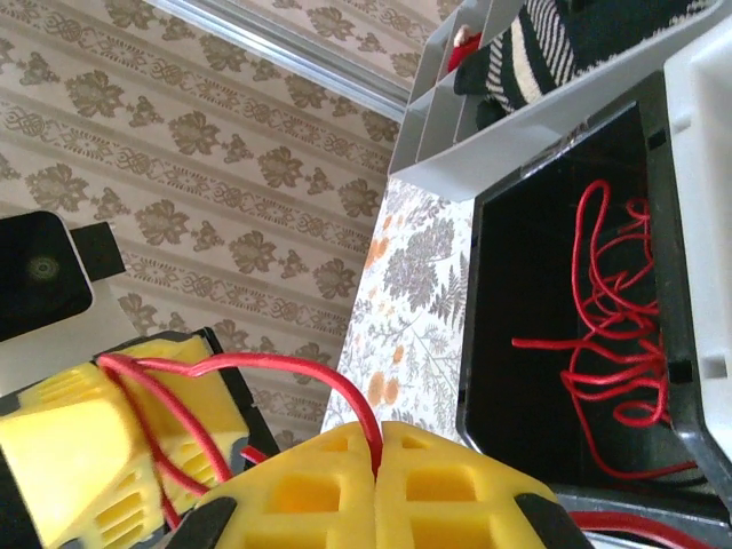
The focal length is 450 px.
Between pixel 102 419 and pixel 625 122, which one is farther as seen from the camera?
pixel 625 122

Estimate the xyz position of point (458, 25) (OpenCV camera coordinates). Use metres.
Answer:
(0.080, -0.223, 0.397)

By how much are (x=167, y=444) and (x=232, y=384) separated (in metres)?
0.085

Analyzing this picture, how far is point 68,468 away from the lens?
9.9 cm

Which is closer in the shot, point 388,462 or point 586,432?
point 388,462

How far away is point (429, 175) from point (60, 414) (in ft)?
1.129

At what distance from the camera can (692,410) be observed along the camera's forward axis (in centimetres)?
12.8

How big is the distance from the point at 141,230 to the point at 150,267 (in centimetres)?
5.3

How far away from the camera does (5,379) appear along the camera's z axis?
149mm

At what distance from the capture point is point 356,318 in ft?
2.068

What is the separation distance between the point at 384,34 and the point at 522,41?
1.367ft

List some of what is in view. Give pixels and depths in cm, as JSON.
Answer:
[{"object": "black bin", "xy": [503, 379], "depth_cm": 23.7}]

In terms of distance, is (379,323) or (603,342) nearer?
(603,342)

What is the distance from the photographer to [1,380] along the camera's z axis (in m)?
0.148

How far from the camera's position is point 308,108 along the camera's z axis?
28.54 inches

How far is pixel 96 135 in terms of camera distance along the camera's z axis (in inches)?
24.17

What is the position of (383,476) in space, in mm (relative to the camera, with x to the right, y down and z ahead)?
(2, 31, 69)

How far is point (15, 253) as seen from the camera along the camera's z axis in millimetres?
157
